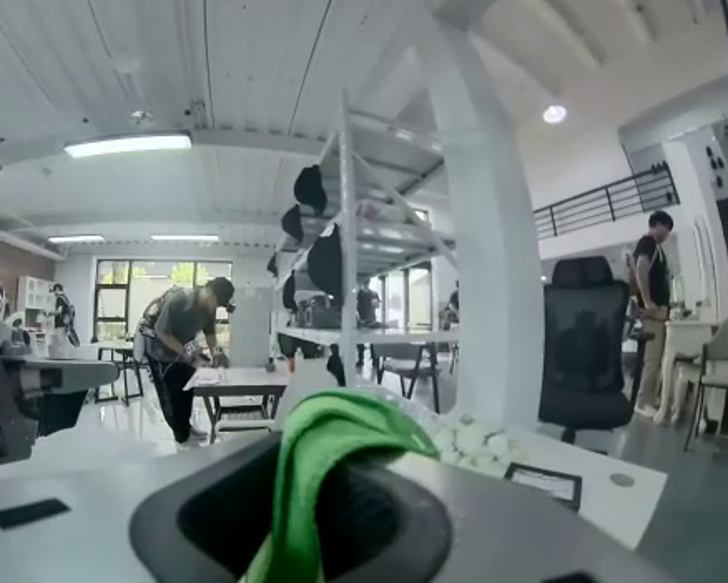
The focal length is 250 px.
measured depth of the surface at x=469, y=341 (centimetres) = 89
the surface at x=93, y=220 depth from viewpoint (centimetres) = 242
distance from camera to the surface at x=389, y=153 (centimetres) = 115
